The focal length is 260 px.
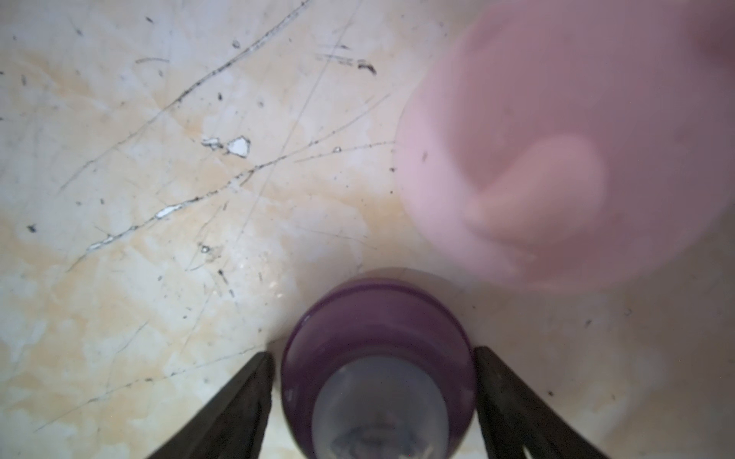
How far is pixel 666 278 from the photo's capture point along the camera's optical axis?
0.10 m

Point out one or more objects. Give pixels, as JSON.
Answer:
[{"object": "purple teat collar", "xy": [377, 318]}, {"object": "pink cap", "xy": [557, 139]}]

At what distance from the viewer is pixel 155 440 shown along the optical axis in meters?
0.10

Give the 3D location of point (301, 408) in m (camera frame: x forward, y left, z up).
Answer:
(0.080, 0.022, -0.053)

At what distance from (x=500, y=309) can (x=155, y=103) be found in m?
0.14

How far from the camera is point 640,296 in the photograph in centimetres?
9.6

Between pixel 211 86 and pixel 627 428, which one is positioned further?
pixel 627 428

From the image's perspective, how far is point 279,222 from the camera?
90 millimetres

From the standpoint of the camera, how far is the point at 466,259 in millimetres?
92

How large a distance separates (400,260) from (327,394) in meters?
0.04

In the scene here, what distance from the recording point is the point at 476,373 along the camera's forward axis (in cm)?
9.0

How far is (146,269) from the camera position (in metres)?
0.09

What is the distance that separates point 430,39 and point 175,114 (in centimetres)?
8.6

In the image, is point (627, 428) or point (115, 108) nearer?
point (115, 108)

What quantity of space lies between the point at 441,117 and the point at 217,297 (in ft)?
0.32

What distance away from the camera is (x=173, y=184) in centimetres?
8.7

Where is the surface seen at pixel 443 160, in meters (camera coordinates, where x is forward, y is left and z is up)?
(0.085, -0.024, 0.020)
